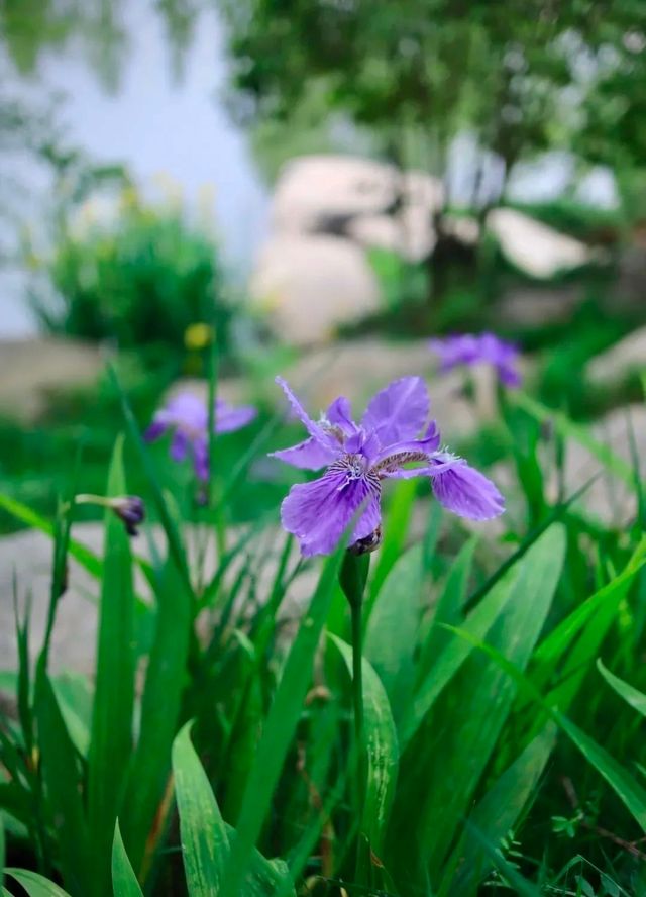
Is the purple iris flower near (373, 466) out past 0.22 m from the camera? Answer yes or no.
yes
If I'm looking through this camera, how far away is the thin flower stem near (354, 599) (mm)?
The thin flower stem near (354, 599) appears at a camera distance of 520 mm.
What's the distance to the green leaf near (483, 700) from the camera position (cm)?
The depth of the green leaf near (483, 700) is 58.1 cm.
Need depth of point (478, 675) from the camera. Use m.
Along the camera's viewing axis, point (478, 675) is 0.590 m out.
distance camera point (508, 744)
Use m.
Point (508, 744) has a depth from the camera of 0.584 m.
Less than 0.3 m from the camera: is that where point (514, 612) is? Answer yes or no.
no
